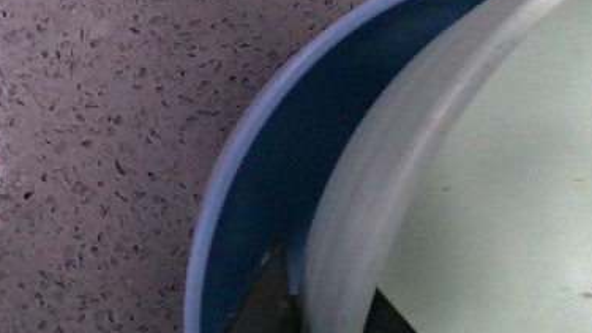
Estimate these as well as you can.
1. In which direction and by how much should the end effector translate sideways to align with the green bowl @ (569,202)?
right: 2.6 inches
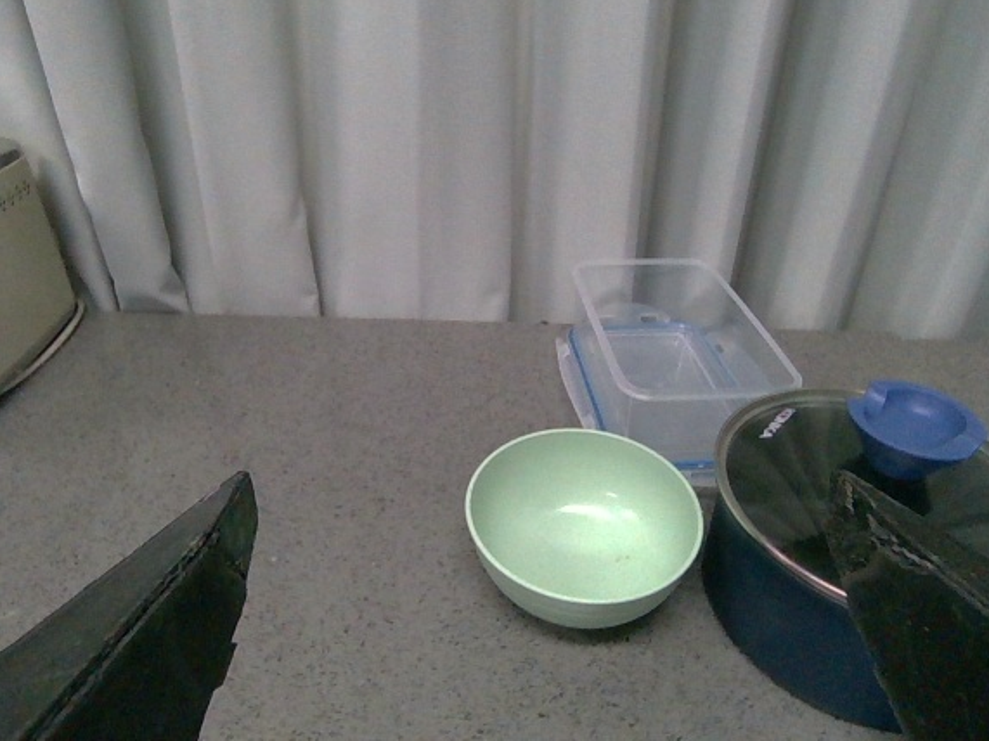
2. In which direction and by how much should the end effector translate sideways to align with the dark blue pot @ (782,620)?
right: 5.7 inches
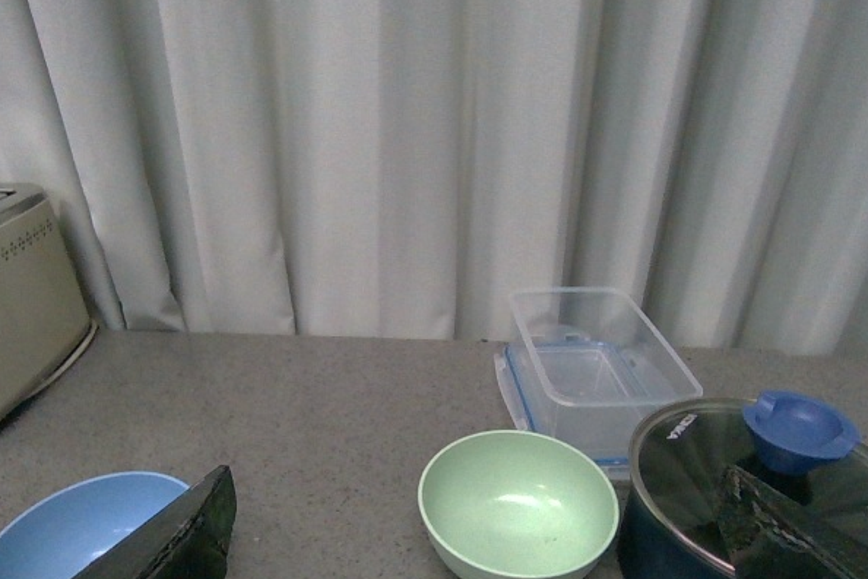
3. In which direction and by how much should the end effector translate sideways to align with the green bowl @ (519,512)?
right: 2.7 inches
